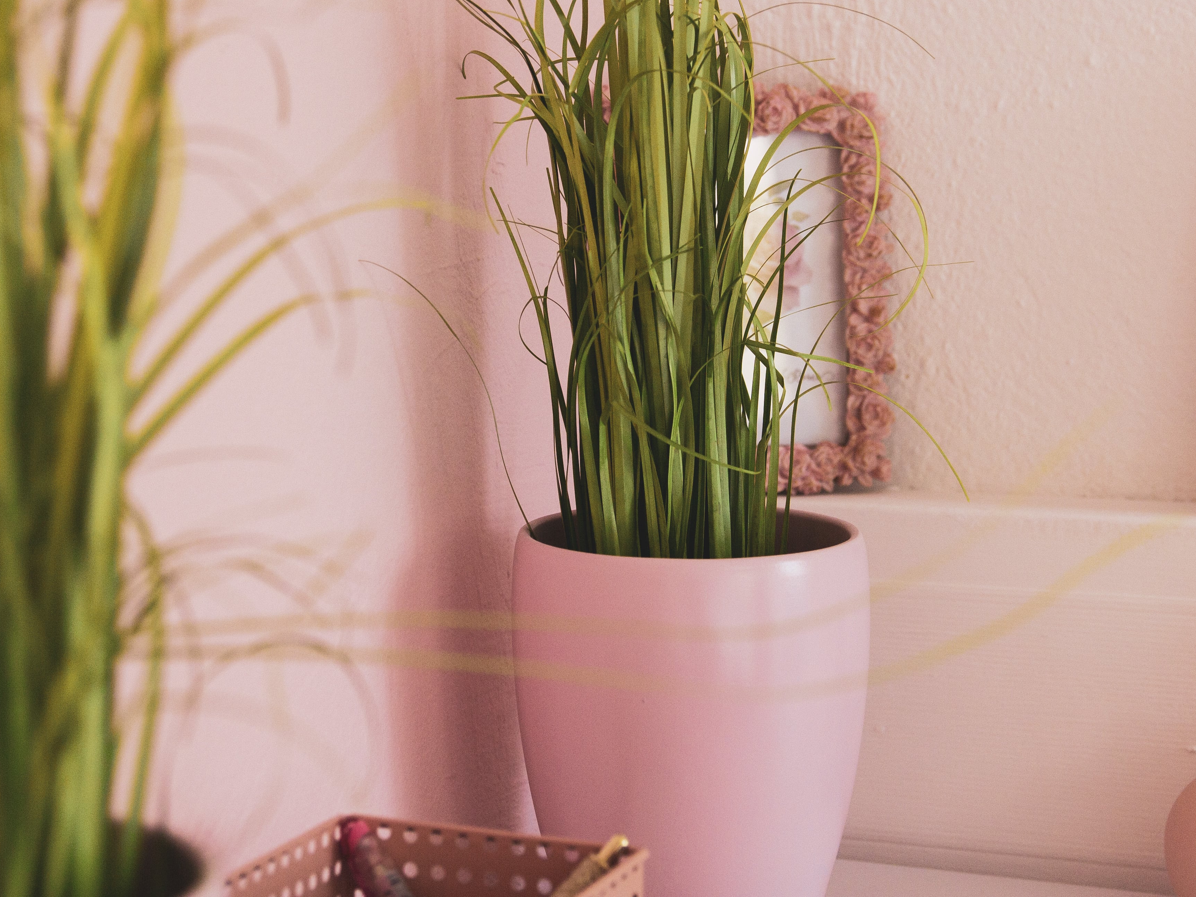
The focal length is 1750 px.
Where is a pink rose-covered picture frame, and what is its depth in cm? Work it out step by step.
Location: (856, 285)
Edge pixels: (838, 96), (859, 482)
Apparent span = sqrt((859 - 838)^2 + (482 - 96)^2) = 387 px
Real span ≈ 17.7 cm
Distance from the camera = focal length * real span / apparent span = 1750 * 17.7 / 387 = 80.0 cm
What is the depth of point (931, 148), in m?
0.811
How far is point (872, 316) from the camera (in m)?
0.804
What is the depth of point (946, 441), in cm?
81.4
